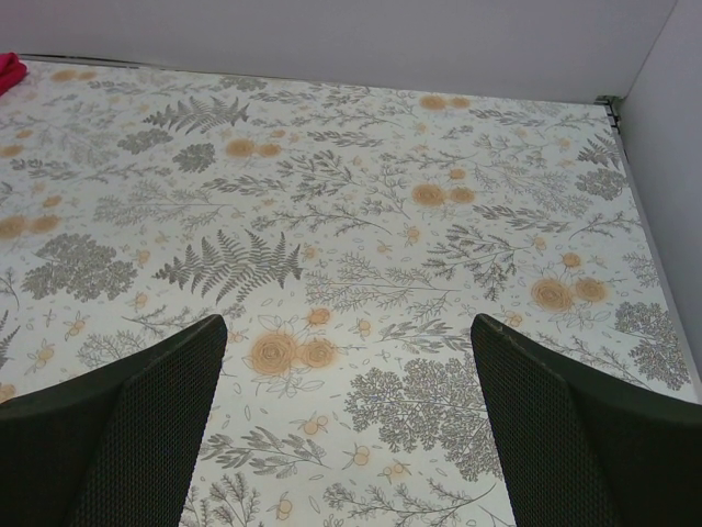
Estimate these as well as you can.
which of pixel (x=622, y=220) and pixel (x=373, y=120) does the camera see from farther away pixel (x=373, y=120)
depth of pixel (x=229, y=161) about 566 mm
How far is it from pixel (x=229, y=161) over to pixel (x=474, y=193)? about 316 mm
Say how far pixel (x=622, y=220) is from pixel (x=271, y=414). about 437 mm
